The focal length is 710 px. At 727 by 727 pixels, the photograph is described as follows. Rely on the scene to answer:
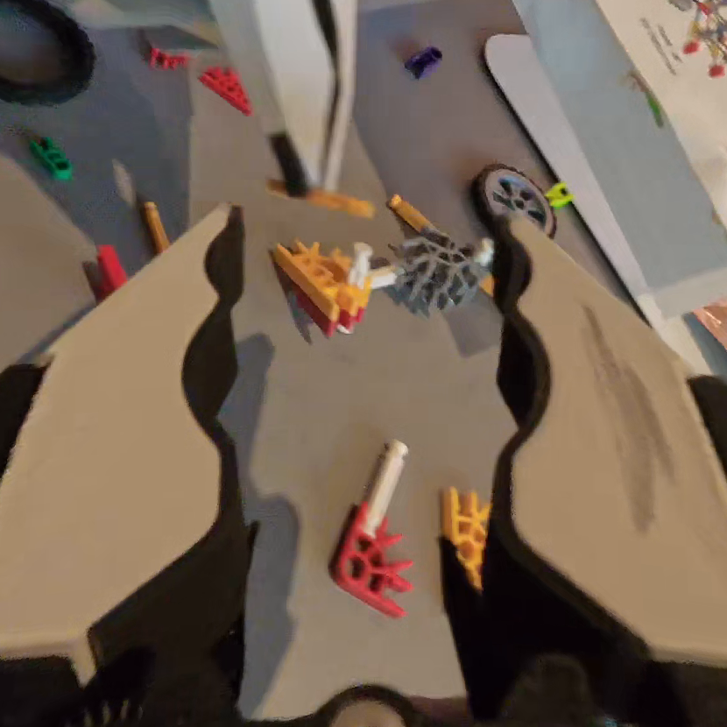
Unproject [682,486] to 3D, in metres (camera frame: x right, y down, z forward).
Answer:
(0.035, 0.013, 0.078)

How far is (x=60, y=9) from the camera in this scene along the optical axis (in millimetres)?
242

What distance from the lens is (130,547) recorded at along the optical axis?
72 mm

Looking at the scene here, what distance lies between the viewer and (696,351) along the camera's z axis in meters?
0.337

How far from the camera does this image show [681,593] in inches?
2.69

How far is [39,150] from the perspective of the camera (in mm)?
211

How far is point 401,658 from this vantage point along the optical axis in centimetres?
20.8

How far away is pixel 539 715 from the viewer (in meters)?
0.059

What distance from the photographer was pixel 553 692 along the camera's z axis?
0.061 meters

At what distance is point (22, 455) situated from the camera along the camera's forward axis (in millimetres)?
81
